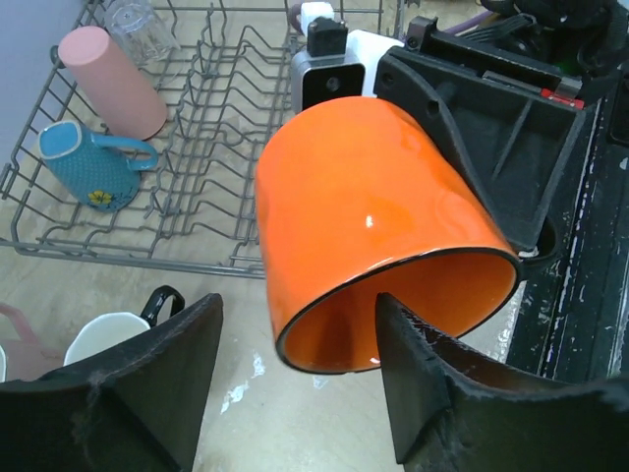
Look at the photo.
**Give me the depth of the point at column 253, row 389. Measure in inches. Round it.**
It's 16 inches away.

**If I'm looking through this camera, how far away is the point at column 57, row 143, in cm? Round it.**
42 centimeters, roughly.

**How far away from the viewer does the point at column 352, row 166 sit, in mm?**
About 129 millimeters.

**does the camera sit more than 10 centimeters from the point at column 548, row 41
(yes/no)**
yes

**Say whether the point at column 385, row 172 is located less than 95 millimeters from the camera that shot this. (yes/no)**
no

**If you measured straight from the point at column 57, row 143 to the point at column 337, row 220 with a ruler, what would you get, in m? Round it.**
It comes to 0.43 meters.

